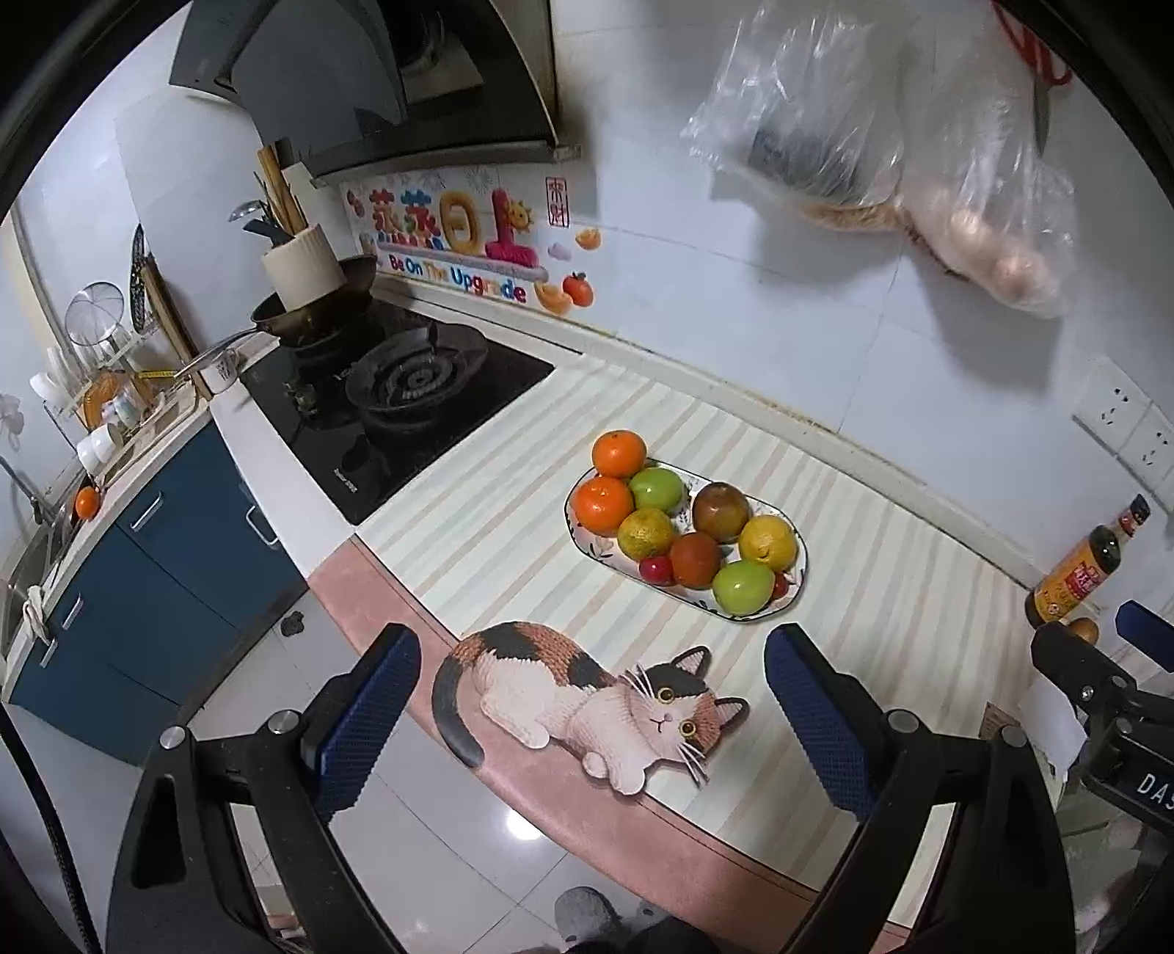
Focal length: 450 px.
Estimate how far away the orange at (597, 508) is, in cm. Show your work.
Real size ~ 6.3 cm
Edges: (583, 526), (620, 480)
Size in pixels = sqrt((620 - 583)**2 + (526 - 480)**2) = 59 px
Distance = focal length * real size / size in pixels = 450 * 6.3 / 59 = 48.1 cm
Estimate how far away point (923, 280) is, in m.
0.330
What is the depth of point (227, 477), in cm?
91.2
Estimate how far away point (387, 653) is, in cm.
9.6
